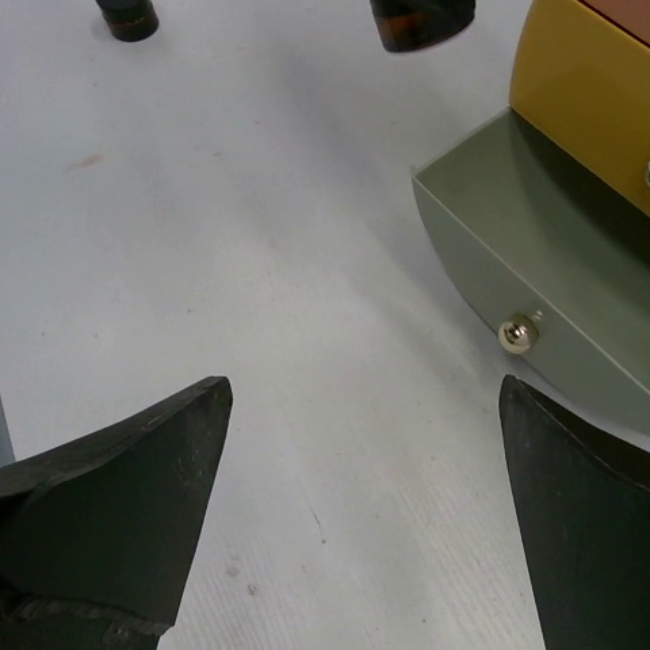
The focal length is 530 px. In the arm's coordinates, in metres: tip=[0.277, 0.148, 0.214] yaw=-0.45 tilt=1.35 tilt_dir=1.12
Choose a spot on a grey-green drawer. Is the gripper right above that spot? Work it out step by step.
Grey-green drawer: pixel (589, 312)
Where the gripper would land: (365, 502)
Gap right in the picture ≈ 0.152 m
Gap up in the picture ≈ 0.127 m
Picture right, in the arm's axes = (cos(yaw), sin(yaw)) = (cos(-0.45), sin(-0.45)) = (0.900, -0.435)
Picture up, in the arm's axes = (-sin(yaw), cos(yaw)) = (0.435, 0.900)
Move = gap right × picture right + gap up × picture up = 0.152 × (0.900, -0.435) + 0.127 × (0.435, 0.900) = (0.192, 0.048) m
Target = tip + move = (0.277, 0.148) + (0.192, 0.048) = (0.469, 0.196) m
Length of the move = √(0.192² + 0.048²) = 0.198 m
Lined up (within 0.02 m)? 0.198 ≥ 0.02, so no
